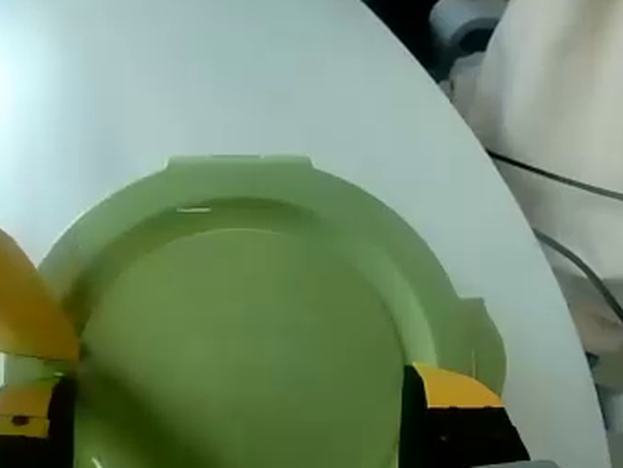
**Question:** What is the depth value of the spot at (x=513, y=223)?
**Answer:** 0.246 m.

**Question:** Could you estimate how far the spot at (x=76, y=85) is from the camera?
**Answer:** 0.221 m.

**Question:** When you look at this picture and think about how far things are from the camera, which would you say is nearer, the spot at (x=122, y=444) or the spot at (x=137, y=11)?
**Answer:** The spot at (x=122, y=444).

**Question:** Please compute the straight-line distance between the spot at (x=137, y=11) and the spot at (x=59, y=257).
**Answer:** 0.239 m.

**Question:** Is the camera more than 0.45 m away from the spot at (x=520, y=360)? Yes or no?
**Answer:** No.

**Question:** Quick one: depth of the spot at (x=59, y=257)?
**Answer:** 0.113 m.

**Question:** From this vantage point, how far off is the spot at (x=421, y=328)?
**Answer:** 0.131 m.

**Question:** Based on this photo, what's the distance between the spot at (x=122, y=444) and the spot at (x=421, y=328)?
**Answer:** 0.108 m.

